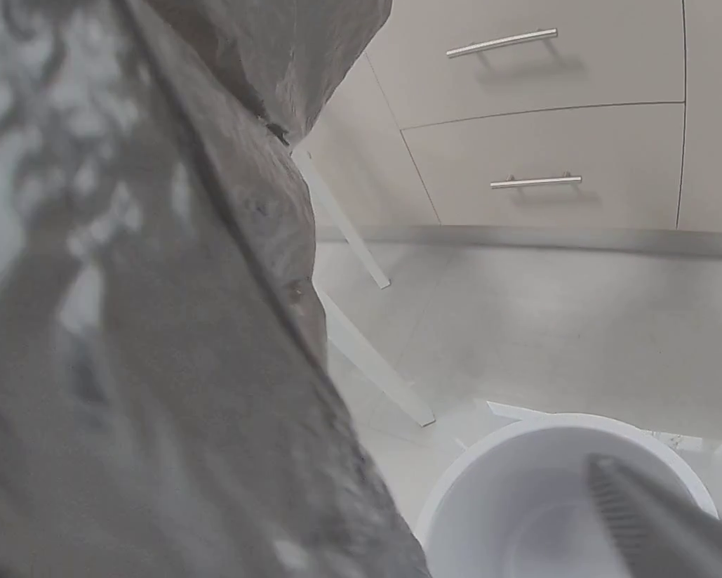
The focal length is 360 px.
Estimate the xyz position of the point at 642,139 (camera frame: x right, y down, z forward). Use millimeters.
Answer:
(371, -206, 368)

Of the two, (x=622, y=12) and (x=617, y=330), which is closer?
(x=622, y=12)

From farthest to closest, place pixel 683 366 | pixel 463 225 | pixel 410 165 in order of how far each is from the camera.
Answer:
pixel 463 225
pixel 410 165
pixel 683 366

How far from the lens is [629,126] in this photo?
1.208 feet

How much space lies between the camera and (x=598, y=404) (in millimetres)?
447

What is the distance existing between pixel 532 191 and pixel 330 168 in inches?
17.28

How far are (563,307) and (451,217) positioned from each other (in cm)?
28.3

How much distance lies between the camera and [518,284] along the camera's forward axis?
0.67 meters

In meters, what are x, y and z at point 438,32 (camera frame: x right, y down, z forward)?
(0.089, -0.352, 0.424)

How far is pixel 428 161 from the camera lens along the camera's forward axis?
0.62 meters

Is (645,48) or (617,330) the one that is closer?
(645,48)

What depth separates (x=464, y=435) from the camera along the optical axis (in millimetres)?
536

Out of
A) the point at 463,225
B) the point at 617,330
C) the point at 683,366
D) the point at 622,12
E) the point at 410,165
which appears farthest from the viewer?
the point at 463,225

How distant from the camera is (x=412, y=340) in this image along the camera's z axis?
719 mm

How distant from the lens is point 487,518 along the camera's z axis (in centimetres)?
31.9

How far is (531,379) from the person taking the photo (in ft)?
1.75

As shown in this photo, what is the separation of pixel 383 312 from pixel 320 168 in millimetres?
349

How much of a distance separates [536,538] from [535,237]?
0.56 metres

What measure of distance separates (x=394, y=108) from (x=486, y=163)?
0.595ft

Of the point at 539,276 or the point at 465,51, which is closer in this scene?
the point at 465,51

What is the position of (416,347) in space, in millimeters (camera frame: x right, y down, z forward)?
(106, 115, 705)

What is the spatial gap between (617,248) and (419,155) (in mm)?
431

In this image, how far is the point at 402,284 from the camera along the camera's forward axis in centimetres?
84.4
